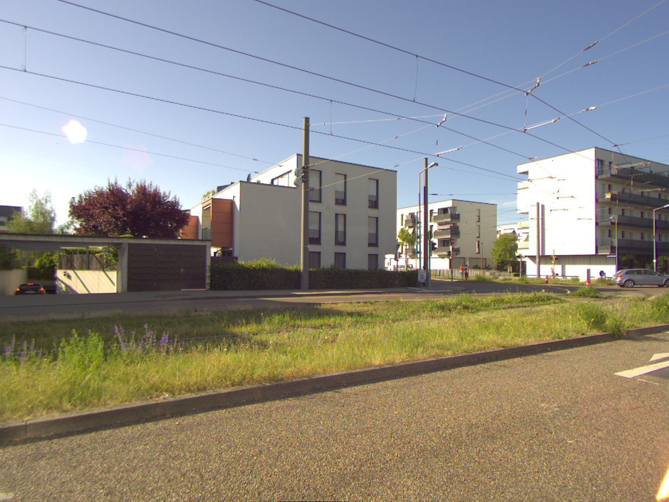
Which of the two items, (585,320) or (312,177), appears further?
(312,177)

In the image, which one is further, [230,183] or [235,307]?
[230,183]

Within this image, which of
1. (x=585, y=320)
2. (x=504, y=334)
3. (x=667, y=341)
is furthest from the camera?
(x=585, y=320)

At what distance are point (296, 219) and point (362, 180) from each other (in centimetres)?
683

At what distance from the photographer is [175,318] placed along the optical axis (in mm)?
10311

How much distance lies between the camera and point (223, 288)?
67.9ft

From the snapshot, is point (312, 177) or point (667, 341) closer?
point (667, 341)

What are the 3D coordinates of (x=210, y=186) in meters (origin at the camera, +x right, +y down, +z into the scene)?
(-10.20, -5.07, 33.40)

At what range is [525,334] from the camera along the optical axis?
24.8ft

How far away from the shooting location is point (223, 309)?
40.6 feet

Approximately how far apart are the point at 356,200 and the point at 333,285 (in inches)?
363

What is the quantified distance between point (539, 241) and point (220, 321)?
197 feet

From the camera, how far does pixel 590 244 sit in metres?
54.7

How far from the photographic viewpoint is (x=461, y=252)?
77748 millimetres

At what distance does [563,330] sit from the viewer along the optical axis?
8062mm

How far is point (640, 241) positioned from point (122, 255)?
68092 millimetres

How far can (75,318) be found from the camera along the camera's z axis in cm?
1018

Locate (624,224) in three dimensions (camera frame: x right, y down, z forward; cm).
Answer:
(3980, -347, 5888)

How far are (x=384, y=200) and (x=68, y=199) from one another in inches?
966

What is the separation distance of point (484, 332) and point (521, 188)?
2441 inches

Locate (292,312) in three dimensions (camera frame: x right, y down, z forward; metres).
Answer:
(-1.25, 1.76, 12.19)

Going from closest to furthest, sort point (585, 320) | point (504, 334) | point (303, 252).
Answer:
1. point (504, 334)
2. point (585, 320)
3. point (303, 252)

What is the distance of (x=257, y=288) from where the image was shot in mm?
21761
